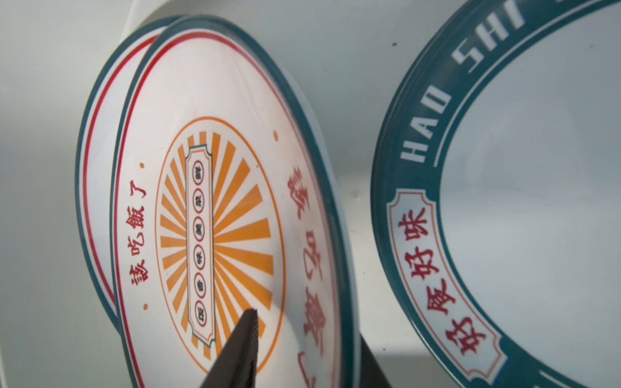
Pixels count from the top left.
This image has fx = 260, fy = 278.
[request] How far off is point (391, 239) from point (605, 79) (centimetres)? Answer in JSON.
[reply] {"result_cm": 9.0}
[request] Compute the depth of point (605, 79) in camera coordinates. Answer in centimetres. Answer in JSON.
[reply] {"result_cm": 9.5}
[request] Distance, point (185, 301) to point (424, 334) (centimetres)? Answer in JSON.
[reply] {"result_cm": 12.5}
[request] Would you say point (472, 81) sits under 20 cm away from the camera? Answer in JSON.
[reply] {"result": true}
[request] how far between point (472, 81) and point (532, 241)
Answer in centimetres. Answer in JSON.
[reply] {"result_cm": 6.3}
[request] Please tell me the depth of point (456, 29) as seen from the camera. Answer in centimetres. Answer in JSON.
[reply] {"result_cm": 10.0}
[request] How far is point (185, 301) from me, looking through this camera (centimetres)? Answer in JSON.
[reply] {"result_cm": 15.4}
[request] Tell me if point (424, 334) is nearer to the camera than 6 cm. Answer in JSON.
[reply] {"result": false}
